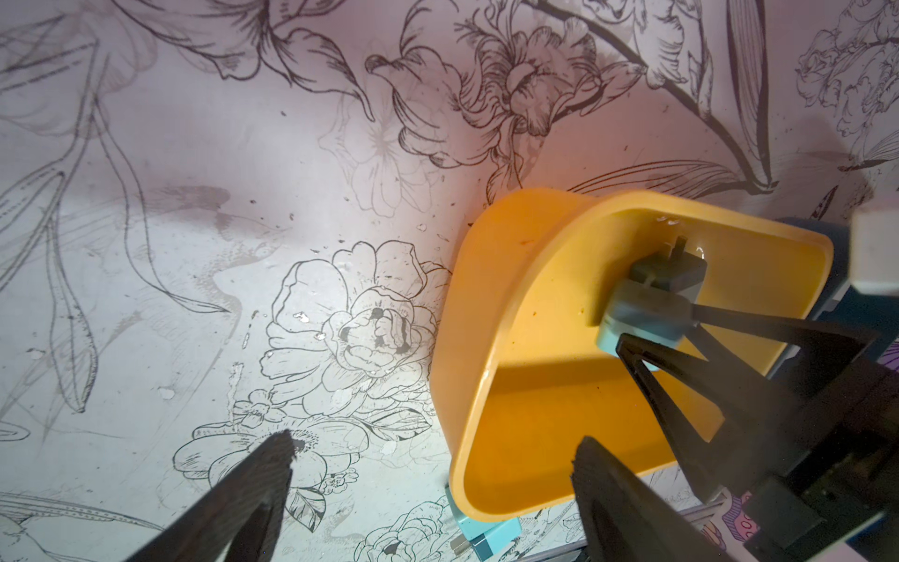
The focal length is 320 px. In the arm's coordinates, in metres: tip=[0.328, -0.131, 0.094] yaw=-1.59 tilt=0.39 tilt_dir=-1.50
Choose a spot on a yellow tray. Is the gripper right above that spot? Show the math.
Yellow tray: at (529, 389)
Going straight down, the gripper lands at: (374, 312)
Gap right in the image ≈ 0.106 m
Gap up in the image ≈ -0.083 m
Image right, in the arm's axes = (cos(yaw), sin(yaw)) = (cos(-1.59), sin(-1.59)) = (-0.019, -1.000)
Image up, in the arm's axes = (-sin(yaw), cos(yaw)) = (1.000, -0.019)
Move = gap right · image right + gap up · image up = 0.106 · (-0.019, -1.000) + (-0.083) · (1.000, -0.019) = (-0.085, -0.104) m
Target = tip + move = (0.328, -0.131) + (-0.085, -0.104) = (0.243, -0.235) m
Distance to move = √((-0.085)² + (-0.104)²) = 0.134 m
Lined up (within 0.02 m)? 0.134 ≥ 0.02, so no
